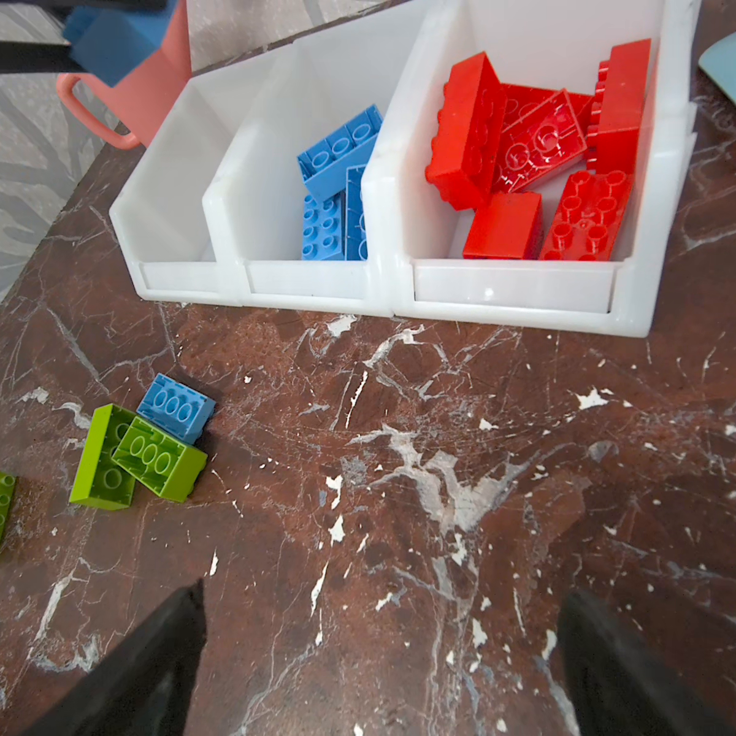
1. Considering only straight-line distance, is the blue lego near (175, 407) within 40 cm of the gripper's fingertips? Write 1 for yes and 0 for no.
1
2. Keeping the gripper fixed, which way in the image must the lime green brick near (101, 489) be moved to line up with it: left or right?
Right.
